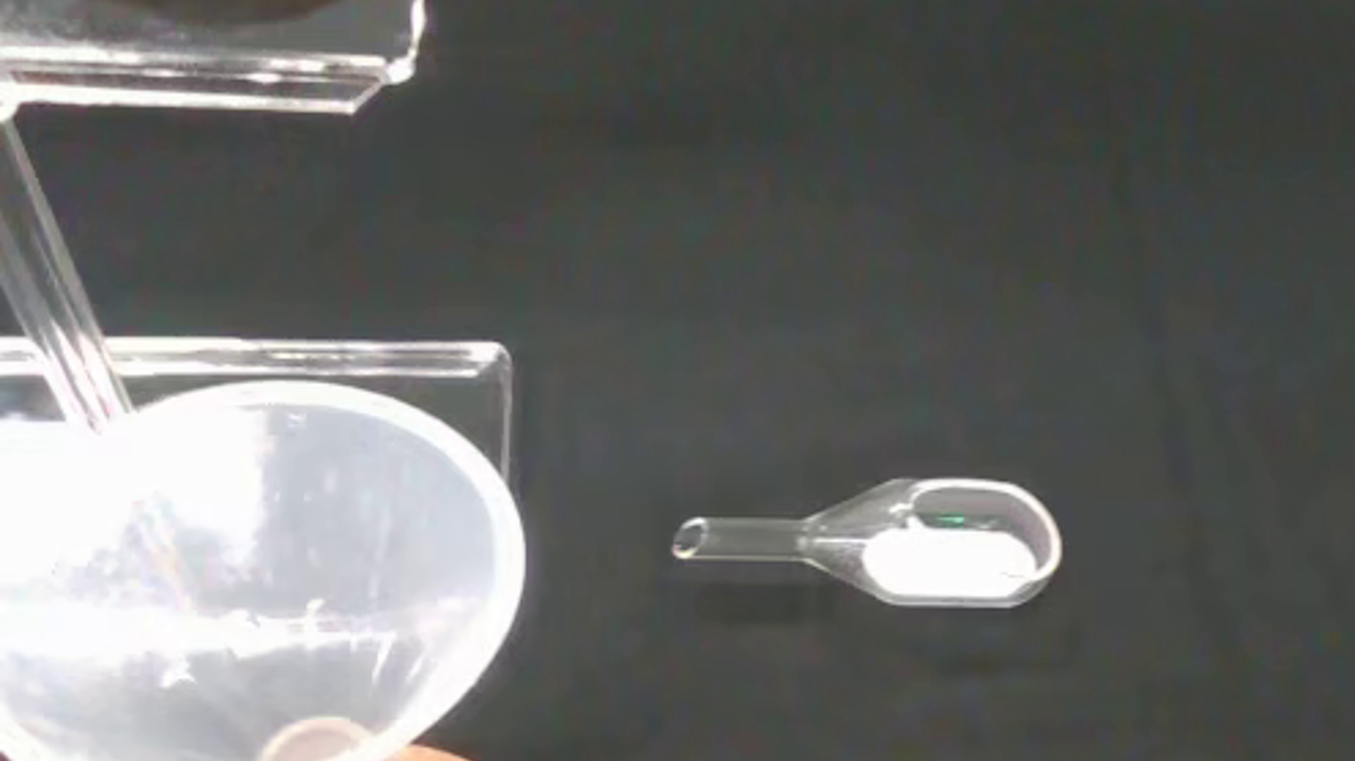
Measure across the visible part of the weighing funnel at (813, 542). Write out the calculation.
Physical size ≈ 11.2 cm
Edge pixels: (674, 542), (1060, 542)
Size in the image = 1060 − 674 = 386 px
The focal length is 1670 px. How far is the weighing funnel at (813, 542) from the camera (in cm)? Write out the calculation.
Depth = focal length × physical size ÷ size in the image = 1670 × 11.2 ÷ 386 = 48.5 cm
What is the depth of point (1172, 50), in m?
0.61
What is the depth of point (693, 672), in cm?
45.7
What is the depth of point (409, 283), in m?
0.53
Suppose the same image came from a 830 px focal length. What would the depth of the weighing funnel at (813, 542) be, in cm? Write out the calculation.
Depth = focal length × physical size ÷ size in the image = 830 × 11.2 ÷ 386 = 24.1 cm
